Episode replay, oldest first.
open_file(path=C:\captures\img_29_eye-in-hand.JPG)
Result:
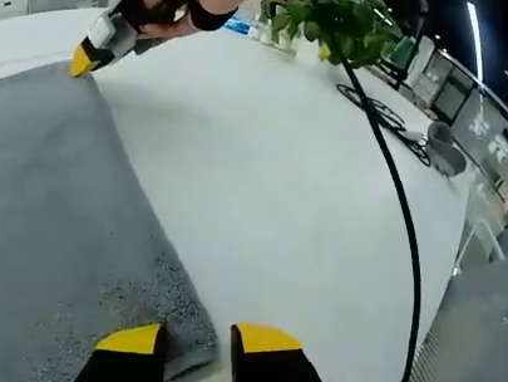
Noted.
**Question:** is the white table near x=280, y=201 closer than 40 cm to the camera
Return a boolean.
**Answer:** True

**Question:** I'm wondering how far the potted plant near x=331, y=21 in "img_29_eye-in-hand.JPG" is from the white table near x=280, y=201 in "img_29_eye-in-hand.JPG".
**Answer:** Approximately 59.9 cm

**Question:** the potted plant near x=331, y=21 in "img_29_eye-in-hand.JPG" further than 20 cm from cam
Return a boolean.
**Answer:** True

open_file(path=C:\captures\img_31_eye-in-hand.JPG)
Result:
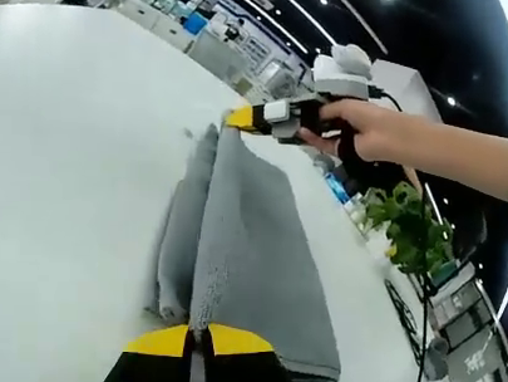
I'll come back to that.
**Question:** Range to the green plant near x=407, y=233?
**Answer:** Approximately 76.1 cm

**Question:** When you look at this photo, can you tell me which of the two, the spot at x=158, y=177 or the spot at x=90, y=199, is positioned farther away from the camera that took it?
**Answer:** The spot at x=158, y=177

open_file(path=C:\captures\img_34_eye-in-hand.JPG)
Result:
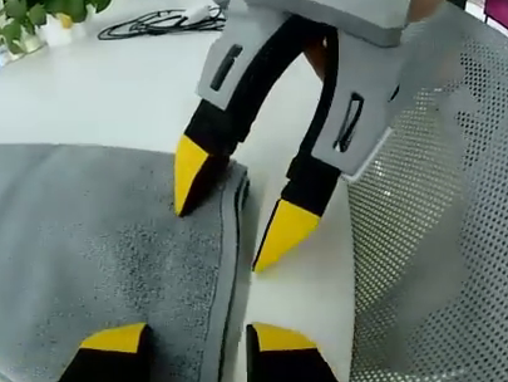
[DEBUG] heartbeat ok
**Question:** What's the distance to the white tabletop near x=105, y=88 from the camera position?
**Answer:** Approximately 28.2 cm

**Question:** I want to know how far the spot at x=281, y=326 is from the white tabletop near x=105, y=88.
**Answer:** Approximately 32.4 cm

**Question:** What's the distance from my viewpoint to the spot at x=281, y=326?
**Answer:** Approximately 12.7 cm

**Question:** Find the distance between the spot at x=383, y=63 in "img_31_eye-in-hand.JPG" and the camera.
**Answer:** Approximately 379.4 cm

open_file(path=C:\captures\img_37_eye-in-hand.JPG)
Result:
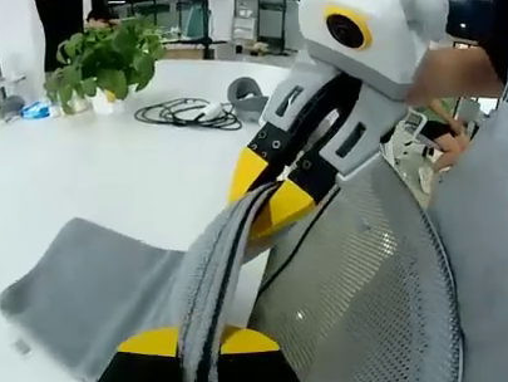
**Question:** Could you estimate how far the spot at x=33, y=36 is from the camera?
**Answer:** Approximately 185.9 cm

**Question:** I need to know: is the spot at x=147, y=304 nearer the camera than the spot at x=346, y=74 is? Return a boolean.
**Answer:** False

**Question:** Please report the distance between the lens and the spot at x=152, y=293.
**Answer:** Approximately 26.8 cm

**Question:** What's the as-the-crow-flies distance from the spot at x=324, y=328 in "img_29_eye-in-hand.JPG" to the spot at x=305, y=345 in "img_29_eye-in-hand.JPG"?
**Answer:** Approximately 1.9 cm

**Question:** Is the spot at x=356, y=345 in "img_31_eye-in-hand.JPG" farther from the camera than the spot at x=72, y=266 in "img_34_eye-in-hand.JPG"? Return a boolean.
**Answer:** True

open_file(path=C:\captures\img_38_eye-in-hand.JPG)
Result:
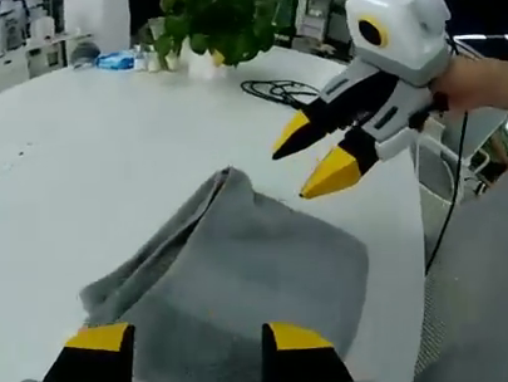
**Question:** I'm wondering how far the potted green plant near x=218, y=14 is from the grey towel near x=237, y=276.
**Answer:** Approximately 60.6 cm

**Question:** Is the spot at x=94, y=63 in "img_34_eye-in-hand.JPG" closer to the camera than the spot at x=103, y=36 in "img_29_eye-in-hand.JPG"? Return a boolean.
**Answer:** False

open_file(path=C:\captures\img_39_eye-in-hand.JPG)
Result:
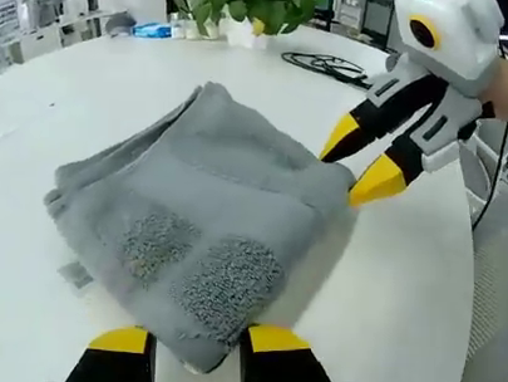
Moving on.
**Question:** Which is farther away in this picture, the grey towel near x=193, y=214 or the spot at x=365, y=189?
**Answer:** The spot at x=365, y=189

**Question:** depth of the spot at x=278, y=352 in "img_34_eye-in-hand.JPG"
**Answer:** Approximately 8.3 cm

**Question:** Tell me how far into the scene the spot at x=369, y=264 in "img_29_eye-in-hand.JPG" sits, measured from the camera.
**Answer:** Approximately 21.0 cm

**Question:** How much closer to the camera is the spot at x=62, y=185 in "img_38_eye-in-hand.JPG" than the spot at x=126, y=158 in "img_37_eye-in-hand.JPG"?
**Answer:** 23.4 cm

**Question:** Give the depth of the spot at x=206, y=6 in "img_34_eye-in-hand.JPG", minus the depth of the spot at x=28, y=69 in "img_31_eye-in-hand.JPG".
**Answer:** 28.7 cm

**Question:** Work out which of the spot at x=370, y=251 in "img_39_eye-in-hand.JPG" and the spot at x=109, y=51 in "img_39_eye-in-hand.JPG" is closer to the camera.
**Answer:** The spot at x=370, y=251 in "img_39_eye-in-hand.JPG"

